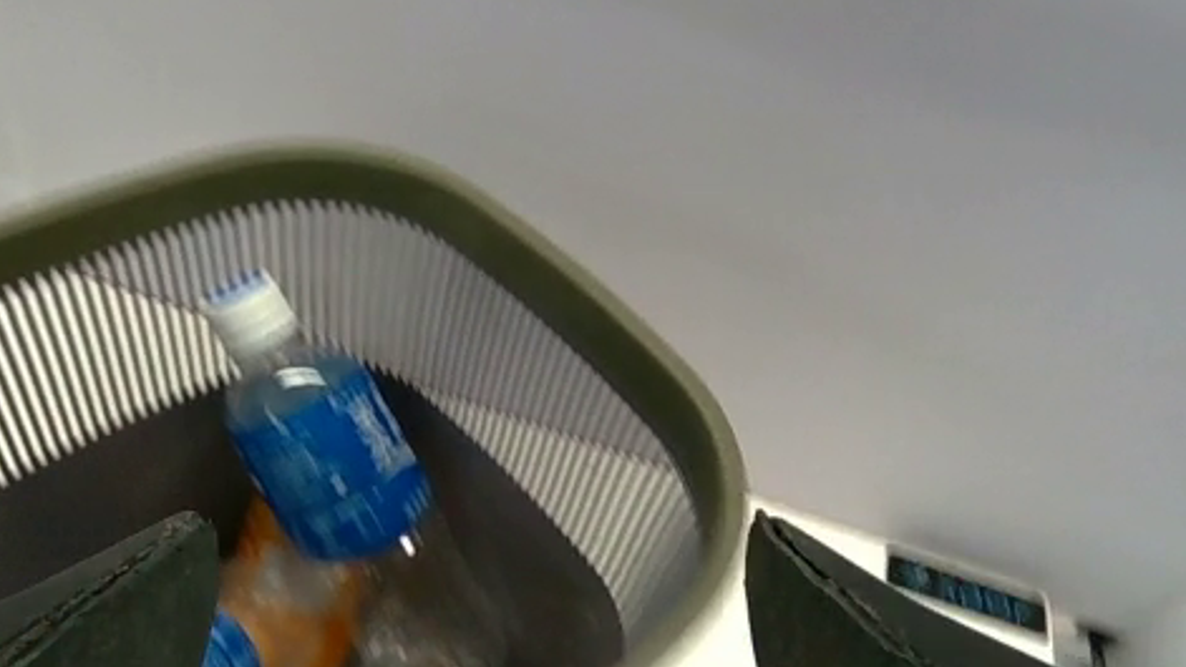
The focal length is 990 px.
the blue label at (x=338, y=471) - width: 2.4 inches
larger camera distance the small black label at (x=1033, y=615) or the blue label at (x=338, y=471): The small black label
